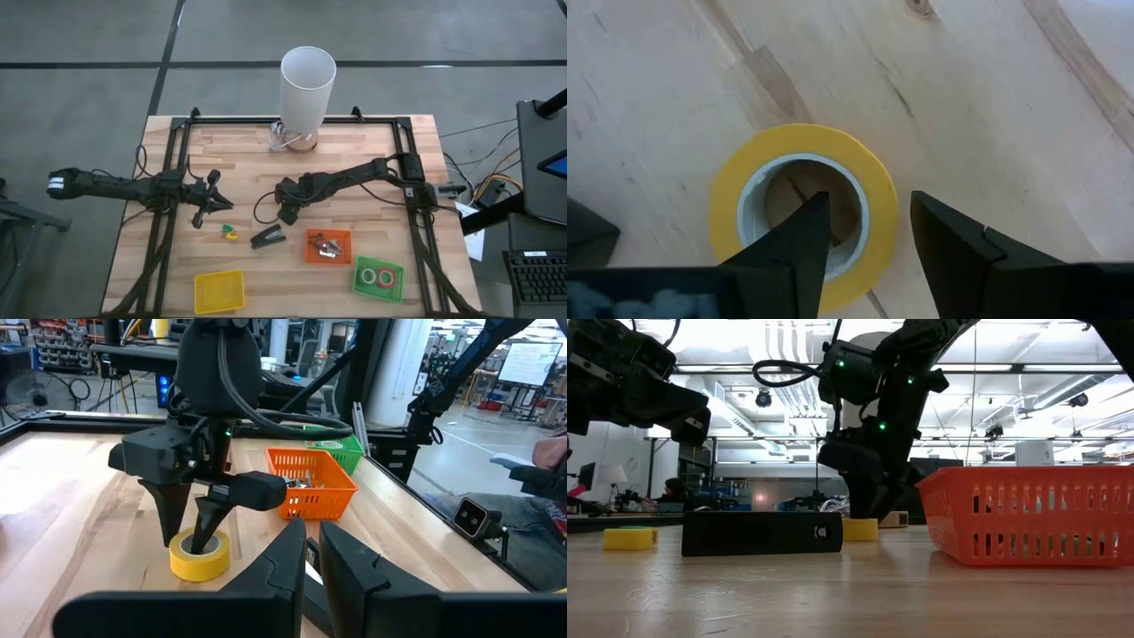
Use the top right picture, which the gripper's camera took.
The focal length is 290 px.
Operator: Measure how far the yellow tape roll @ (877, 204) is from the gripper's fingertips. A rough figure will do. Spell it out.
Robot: One centimetre.
